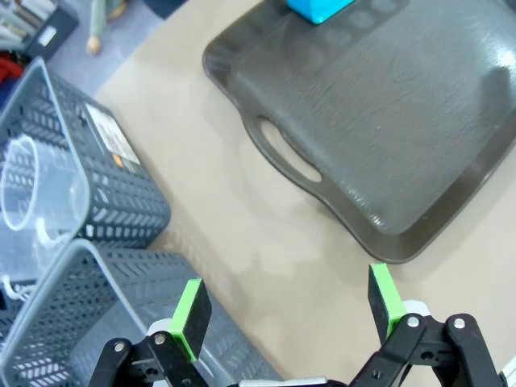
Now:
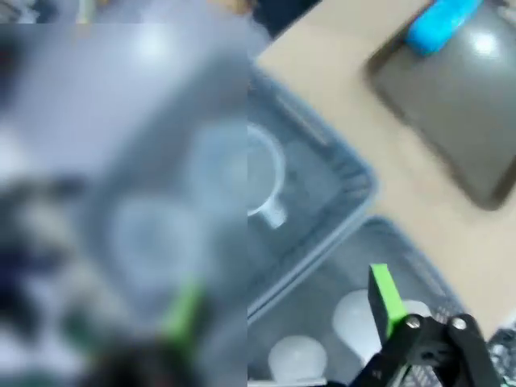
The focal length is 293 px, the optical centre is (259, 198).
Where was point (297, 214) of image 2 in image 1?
hidden
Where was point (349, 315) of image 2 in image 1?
hidden
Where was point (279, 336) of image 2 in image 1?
hidden
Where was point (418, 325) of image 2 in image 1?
on the gripper
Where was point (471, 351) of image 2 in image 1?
on the gripper
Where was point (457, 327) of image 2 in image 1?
on the gripper
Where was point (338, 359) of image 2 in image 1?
out of view
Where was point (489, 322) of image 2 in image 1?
out of view
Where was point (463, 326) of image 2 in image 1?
on the gripper
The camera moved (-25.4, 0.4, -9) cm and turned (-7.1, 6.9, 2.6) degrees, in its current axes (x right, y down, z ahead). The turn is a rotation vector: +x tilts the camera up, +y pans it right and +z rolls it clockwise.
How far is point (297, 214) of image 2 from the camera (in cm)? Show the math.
In image 1: hidden, so can't triangulate
Depth ≈ 38.6 cm
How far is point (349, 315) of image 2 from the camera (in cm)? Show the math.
In image 1: hidden, so can't triangulate
Depth ≈ 33.7 cm
